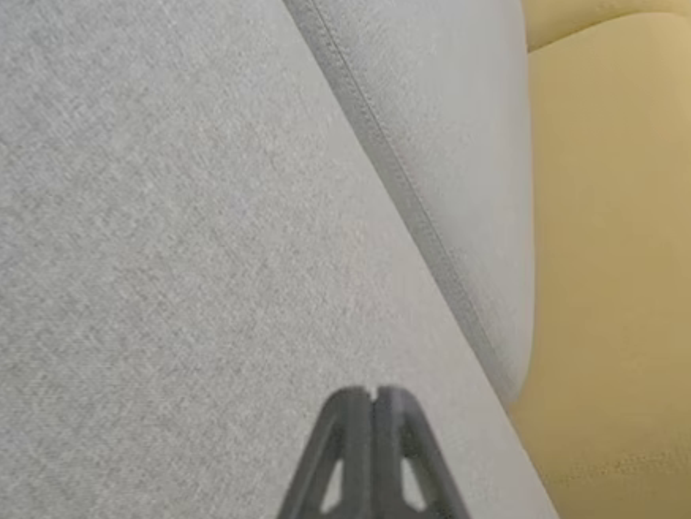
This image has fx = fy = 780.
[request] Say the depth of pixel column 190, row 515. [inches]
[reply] roughly 8.0 in
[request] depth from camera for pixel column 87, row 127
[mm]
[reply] roughly 217 mm
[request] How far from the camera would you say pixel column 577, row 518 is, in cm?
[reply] roughly 76.4 cm
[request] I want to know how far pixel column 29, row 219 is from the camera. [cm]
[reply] roughly 18.8 cm
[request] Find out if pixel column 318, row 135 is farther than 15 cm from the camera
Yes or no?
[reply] yes
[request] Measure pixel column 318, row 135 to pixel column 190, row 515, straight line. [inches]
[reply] roughly 8.4 in
